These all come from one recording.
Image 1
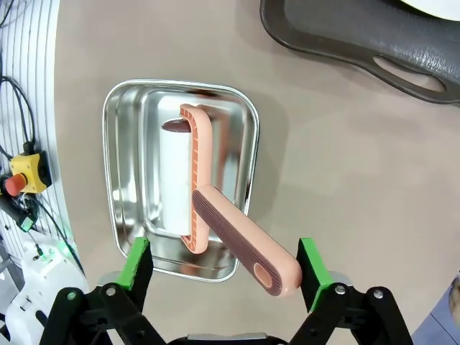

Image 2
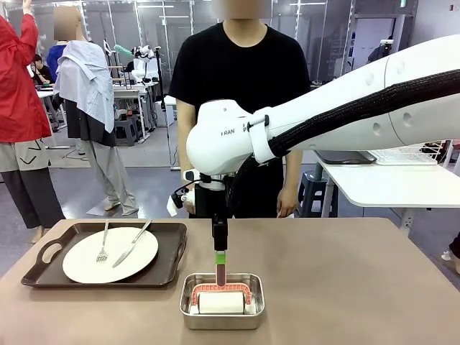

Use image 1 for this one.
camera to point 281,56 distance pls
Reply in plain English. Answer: Estimated at 209 millimetres.
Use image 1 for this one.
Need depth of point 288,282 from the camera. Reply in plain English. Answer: I'd say 118 millimetres.
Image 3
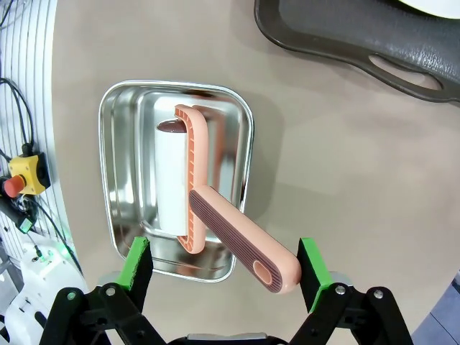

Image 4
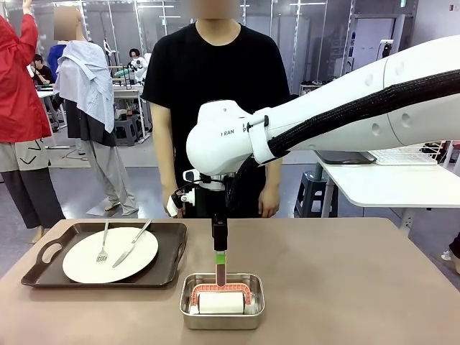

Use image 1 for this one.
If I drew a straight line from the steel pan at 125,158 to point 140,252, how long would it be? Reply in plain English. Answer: Approximately 145 millimetres.
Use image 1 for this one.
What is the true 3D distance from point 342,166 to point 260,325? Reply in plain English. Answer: I get 266 millimetres.
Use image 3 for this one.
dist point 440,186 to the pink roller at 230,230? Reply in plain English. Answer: It comes to 253 millimetres.
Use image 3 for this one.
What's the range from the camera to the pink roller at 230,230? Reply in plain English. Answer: That's 154 millimetres.
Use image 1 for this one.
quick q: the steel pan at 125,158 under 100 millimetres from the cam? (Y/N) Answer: N
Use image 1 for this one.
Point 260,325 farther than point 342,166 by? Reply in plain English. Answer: 107 millimetres behind.
